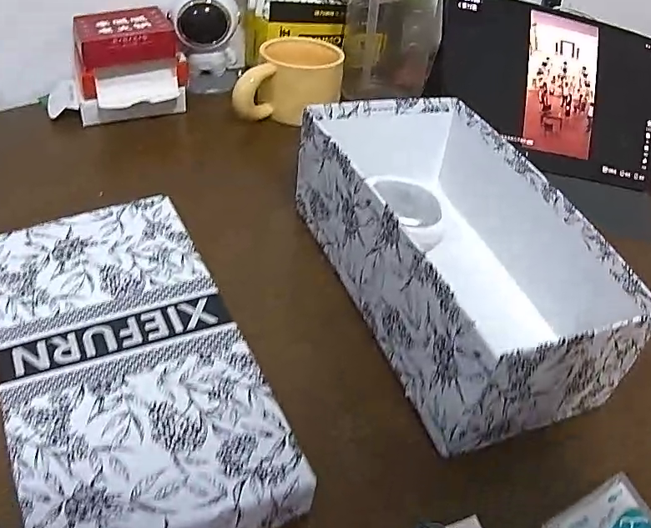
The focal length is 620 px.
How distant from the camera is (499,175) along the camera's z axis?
51.2 centimetres

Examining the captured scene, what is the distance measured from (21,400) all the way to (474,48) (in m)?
0.548

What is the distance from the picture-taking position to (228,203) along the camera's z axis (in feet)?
1.802

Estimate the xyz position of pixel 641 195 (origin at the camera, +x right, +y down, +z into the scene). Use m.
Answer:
(0.384, -0.096, 0.685)

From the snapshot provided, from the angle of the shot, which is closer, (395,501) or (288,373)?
(395,501)

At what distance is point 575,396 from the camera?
39.1cm

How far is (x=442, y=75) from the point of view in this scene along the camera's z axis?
633 mm

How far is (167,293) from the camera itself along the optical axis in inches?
15.83

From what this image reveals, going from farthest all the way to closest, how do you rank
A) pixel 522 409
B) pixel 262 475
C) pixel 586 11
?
pixel 586 11
pixel 522 409
pixel 262 475

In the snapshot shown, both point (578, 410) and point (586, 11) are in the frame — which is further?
point (586, 11)

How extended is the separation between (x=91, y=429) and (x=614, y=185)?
62.9 centimetres

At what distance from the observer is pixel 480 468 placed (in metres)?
0.375

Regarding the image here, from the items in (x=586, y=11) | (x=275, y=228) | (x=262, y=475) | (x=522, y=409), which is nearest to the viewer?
(x=262, y=475)

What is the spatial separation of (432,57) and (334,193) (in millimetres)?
304

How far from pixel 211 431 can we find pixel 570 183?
51.7 cm

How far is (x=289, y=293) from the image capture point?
18.50 inches

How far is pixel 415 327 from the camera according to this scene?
0.387 meters

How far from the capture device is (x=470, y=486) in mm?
365

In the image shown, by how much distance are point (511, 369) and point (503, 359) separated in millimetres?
15

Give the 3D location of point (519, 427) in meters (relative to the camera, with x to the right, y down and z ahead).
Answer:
(0.131, 0.102, 0.389)

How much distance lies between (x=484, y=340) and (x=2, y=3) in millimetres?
619

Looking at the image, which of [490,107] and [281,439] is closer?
[281,439]

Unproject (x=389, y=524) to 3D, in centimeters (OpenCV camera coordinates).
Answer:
(4.1, 14.8, 33.8)
